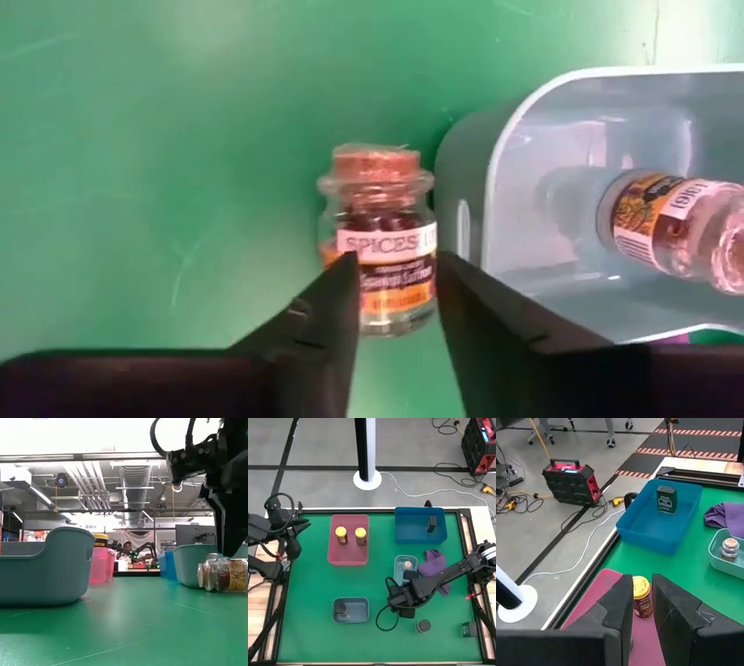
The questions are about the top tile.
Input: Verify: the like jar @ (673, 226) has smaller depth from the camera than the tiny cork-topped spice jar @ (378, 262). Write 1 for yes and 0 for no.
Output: 0
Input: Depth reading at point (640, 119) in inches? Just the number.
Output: 6.9
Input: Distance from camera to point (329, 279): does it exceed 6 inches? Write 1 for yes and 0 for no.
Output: 0
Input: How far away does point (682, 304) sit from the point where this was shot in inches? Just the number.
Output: 6.4
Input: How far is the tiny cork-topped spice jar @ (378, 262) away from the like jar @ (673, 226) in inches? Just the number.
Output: 4.6
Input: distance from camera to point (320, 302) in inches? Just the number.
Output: 2.9
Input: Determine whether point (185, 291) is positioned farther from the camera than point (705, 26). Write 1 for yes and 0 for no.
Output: 0
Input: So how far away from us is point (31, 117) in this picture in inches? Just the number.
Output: 4.9
